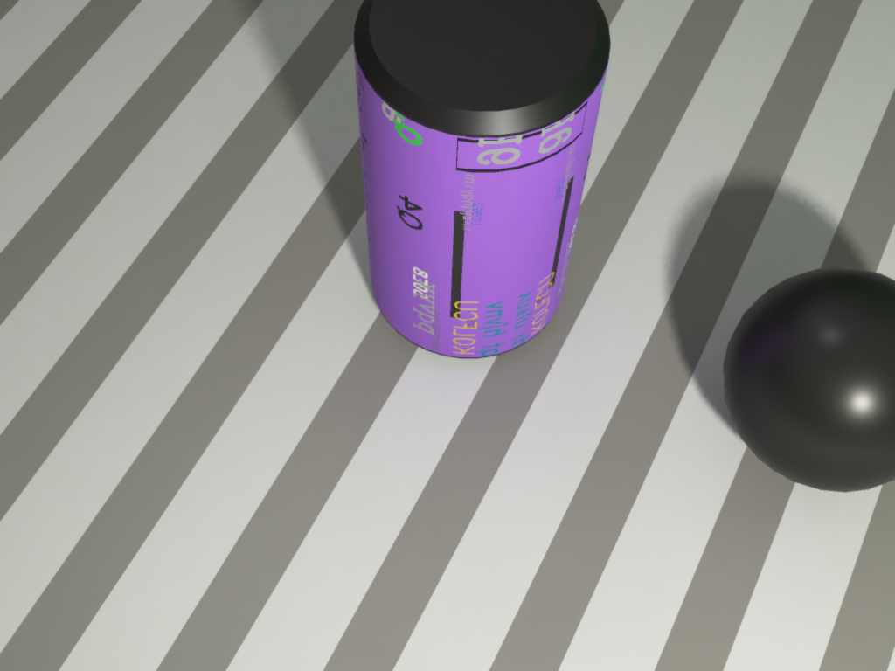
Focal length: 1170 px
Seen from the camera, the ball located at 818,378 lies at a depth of 32 cm.
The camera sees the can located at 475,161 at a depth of 29 cm.
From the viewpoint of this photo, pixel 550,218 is 33 cm away.
